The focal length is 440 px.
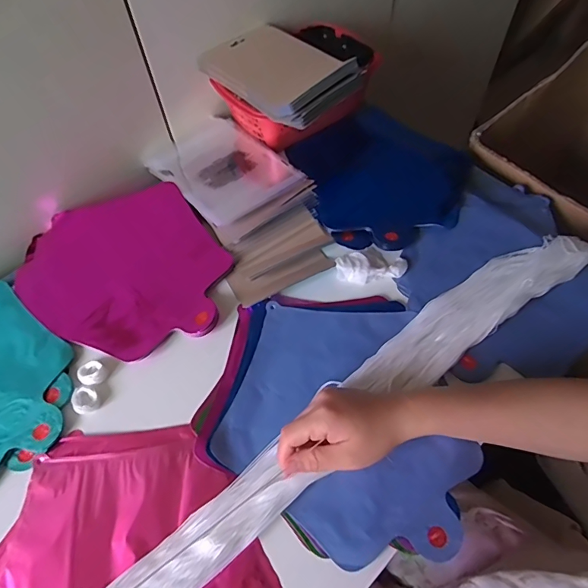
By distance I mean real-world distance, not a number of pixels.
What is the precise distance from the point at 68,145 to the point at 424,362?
55.9cm

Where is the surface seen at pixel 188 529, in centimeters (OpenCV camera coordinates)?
(-8.7, 19.4, 36.5)

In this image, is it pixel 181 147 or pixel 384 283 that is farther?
pixel 181 147

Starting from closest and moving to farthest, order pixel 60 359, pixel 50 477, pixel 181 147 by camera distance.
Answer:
pixel 50 477 → pixel 60 359 → pixel 181 147

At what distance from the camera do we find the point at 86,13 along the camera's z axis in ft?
1.85

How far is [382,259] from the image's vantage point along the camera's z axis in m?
0.52

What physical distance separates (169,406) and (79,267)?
8.11 inches

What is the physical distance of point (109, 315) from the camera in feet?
1.59

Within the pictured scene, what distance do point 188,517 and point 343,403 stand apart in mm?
166

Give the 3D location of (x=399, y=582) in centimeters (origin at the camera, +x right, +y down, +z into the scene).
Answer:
(12.6, 34.5, 53.0)

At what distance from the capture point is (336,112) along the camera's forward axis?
0.59 m

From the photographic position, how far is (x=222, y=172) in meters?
0.57

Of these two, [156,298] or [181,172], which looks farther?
[181,172]

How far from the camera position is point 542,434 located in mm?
375

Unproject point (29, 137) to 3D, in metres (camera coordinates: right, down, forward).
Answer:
(-0.363, -0.215, 0.607)

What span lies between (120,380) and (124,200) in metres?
0.24

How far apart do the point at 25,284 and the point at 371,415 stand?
1.370 ft

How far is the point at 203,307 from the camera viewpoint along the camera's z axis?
1.570 ft

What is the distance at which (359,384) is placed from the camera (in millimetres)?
425

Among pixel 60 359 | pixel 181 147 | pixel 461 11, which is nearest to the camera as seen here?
pixel 60 359

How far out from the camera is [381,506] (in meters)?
0.38

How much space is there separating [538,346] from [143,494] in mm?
407

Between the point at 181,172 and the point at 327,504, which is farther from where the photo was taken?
the point at 181,172
